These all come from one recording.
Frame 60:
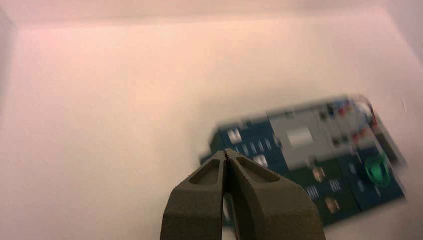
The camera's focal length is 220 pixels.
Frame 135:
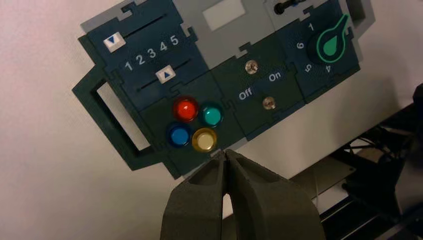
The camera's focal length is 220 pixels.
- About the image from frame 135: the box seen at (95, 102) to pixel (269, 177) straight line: 22.2 cm.
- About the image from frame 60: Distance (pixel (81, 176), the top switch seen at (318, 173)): 43.0 cm.
